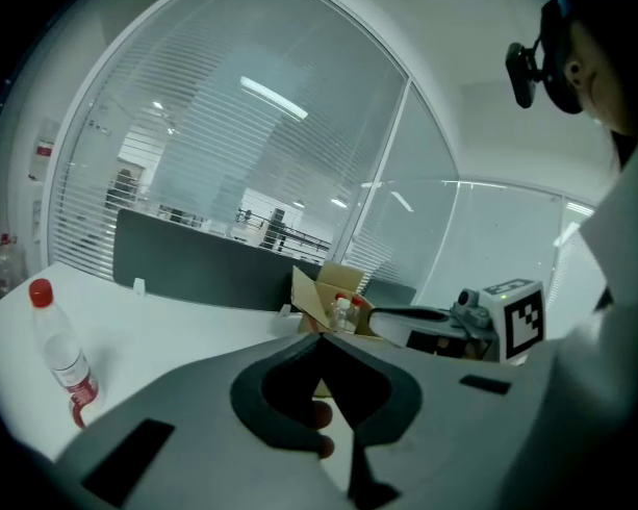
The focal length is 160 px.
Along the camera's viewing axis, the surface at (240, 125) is 40.8 centimetres out.
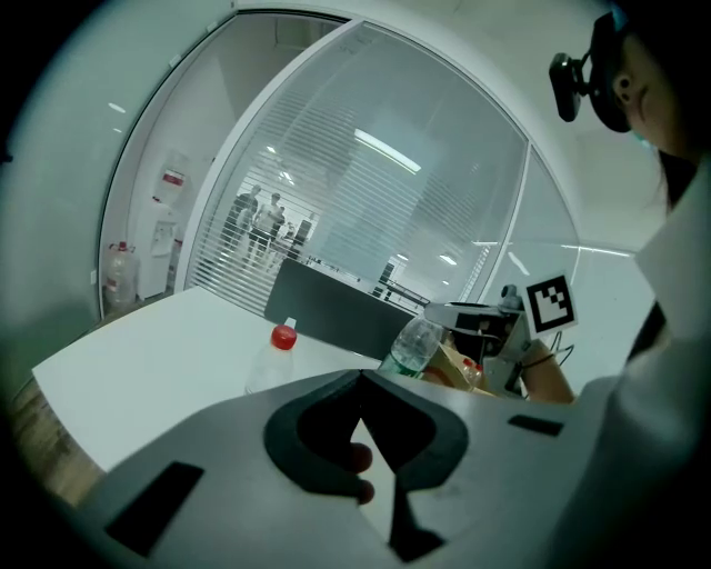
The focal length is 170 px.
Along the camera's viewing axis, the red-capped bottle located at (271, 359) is 18.8 centimetres out.
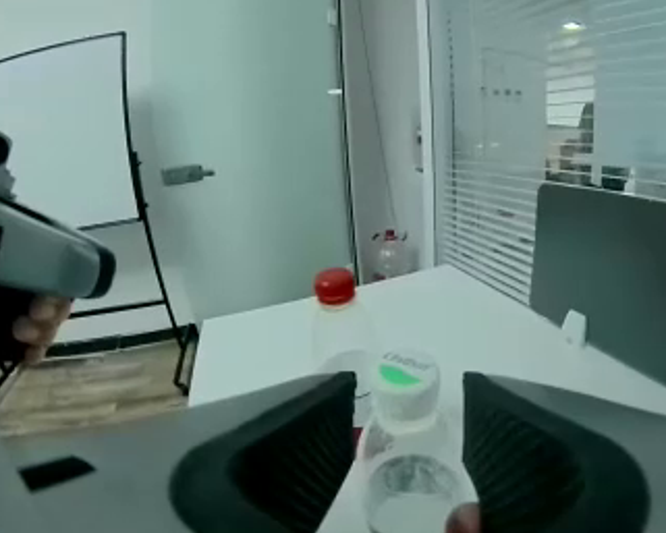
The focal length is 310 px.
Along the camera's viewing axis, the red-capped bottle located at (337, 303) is 24.6 centimetres out.
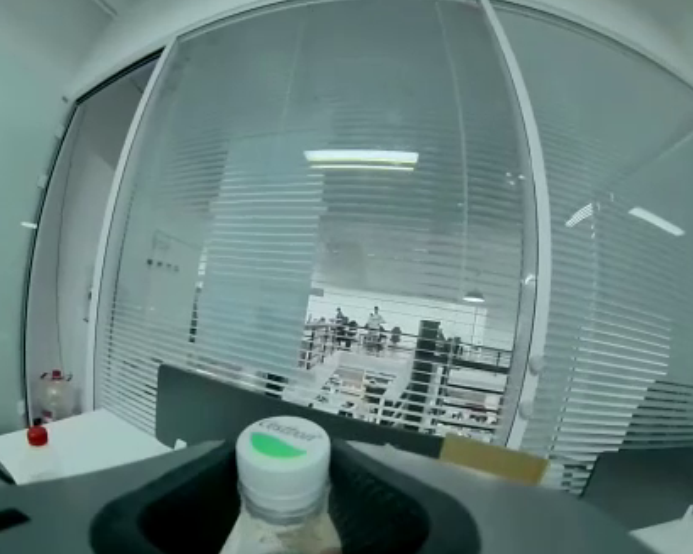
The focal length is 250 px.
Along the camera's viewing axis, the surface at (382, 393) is 54.1 centimetres out.
